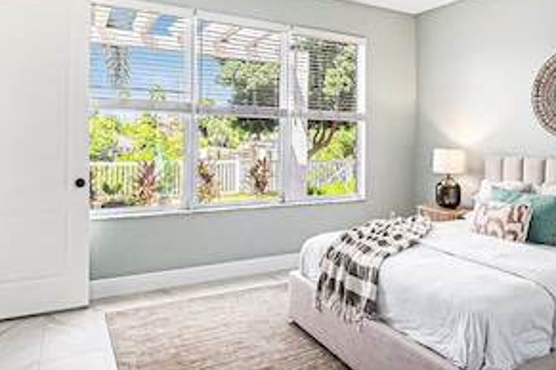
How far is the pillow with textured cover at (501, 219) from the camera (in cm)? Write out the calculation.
Opposite edges: (472, 221), (530, 221)
Physical span ~ 37.7 cm
Span in pixels = 530 - 472 = 58 px
Focal length ~ 480 px
Depth = focal length * physical span / span in pixels = 480 * 37.7 / 58 = 312.0 cm
